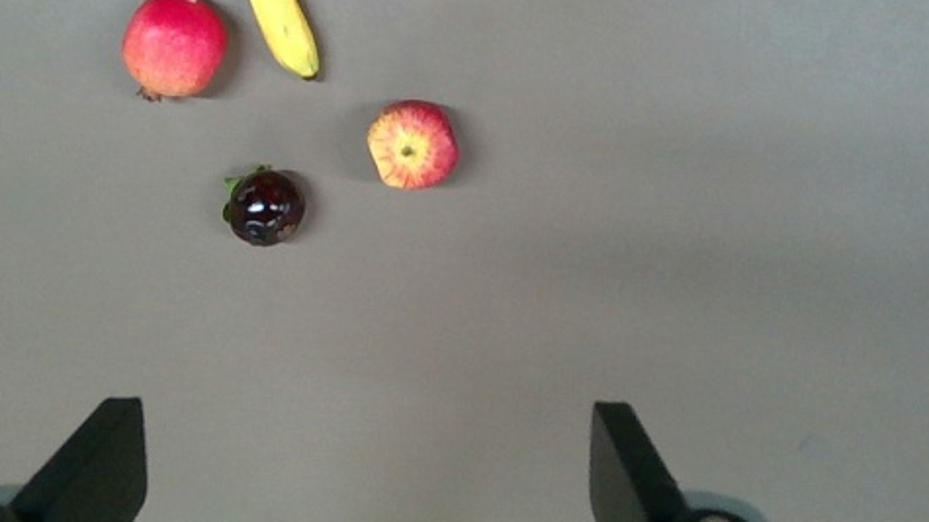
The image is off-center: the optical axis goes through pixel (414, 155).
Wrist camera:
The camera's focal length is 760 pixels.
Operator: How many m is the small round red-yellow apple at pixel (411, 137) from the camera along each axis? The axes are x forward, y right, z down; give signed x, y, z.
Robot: (0.557, -0.002, -0.013)
